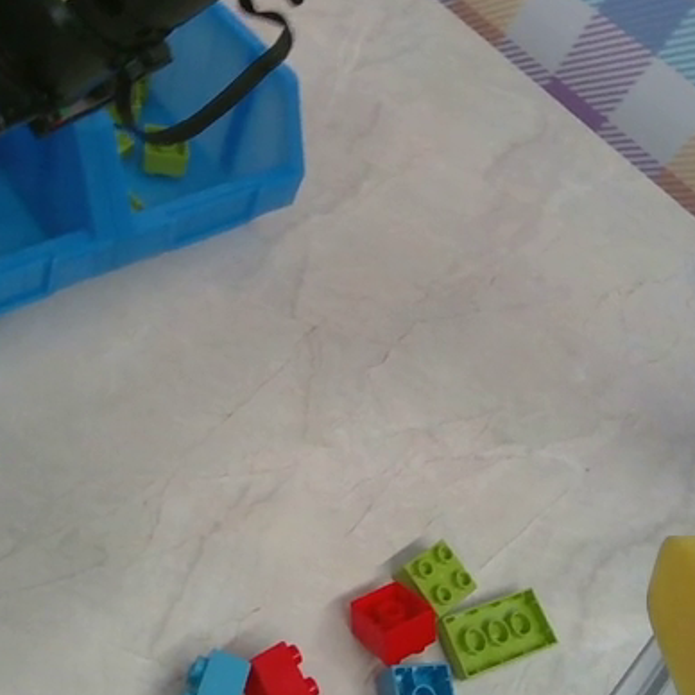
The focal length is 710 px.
Q: Seen from the camera, in which direction would pushing the red lego seen at <393, 618> sideways never bring it nearer to the small blue brick seen at <217, 677>: left or right?
A: Right
Q: Should a gripper that must stay clear of the red lego seen at <393, 618> avoid moving right from the small blue brick seen at <217, 677>, as seen by the camera?
A: Yes
